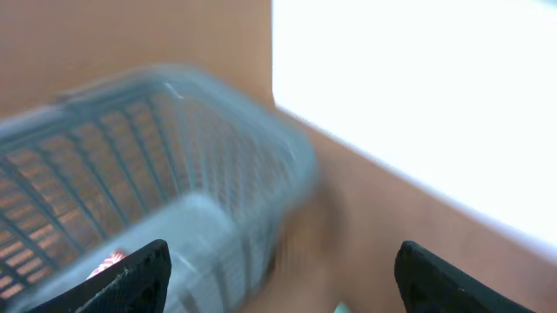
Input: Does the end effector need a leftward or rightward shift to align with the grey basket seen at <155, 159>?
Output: Left.
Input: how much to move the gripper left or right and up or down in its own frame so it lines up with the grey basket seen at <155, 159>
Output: Left: 20.5 centimetres, down: 13.6 centimetres.
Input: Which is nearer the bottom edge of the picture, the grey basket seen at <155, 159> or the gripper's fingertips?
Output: The gripper's fingertips.
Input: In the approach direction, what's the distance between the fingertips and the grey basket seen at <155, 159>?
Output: About 34.2 centimetres.
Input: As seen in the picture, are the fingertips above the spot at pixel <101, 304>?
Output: Yes.
